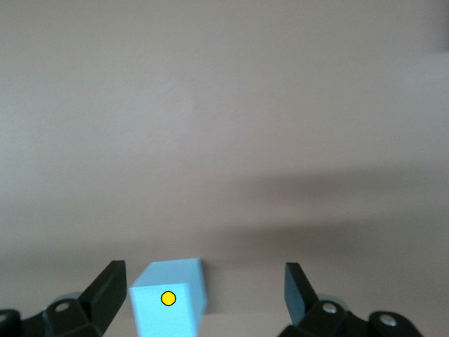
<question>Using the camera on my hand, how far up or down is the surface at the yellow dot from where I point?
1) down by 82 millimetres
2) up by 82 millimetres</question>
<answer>1</answer>
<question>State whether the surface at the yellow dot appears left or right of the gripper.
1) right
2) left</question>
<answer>2</answer>
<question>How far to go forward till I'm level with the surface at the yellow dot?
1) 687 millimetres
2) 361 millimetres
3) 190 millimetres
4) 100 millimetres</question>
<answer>4</answer>
